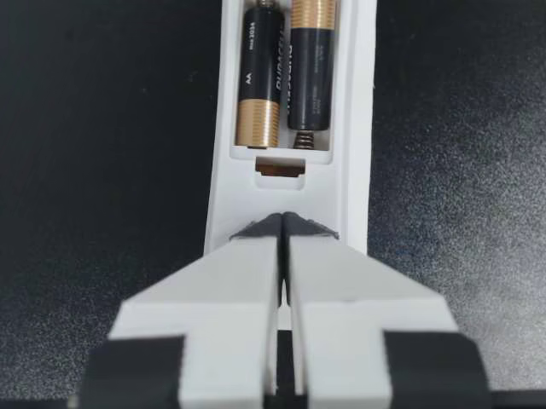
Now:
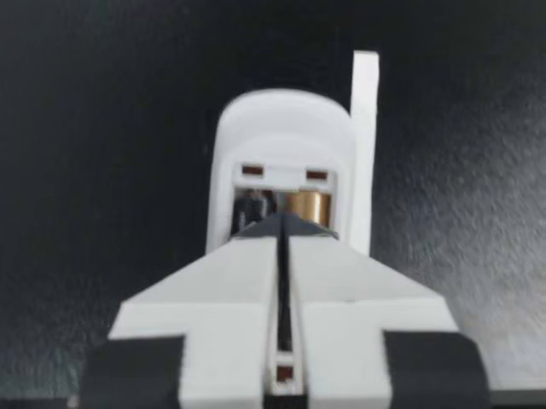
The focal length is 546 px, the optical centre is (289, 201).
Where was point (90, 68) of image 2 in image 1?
out of view
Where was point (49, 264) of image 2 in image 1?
[71, 82]
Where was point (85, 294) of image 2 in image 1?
[105, 110]
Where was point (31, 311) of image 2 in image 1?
[55, 126]
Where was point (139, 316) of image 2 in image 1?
on the gripper
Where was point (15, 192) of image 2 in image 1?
[38, 16]
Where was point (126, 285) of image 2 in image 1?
[144, 101]
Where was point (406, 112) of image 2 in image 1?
out of view
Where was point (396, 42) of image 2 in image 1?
out of view
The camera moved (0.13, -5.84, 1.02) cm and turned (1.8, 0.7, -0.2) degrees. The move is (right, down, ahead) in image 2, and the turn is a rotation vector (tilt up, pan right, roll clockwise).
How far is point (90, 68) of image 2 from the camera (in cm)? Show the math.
Same point in image 1: out of view, so can't triangulate
Depth by eye ~ 19.1 cm
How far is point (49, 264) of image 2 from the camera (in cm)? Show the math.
Same point in image 1: (71, 82)
Lens distortion: small
Corrected for the turn = (71, 82) rotated by (-1.8, -0.7, 0.2) degrees = (65, 99)
Disparity in y = 99 - 264 = -165 px
Pixels from centre = 99 - 201 = -102 px
Depth = (focal length * move down - pixels from centre * move ahead) / disparity = (546 * (-5.84) - (-102) * 1.02) / (-165) = (-3188.64 - (-104.04)) / (-165) = -3084.6 / (-165) = 18.7 cm
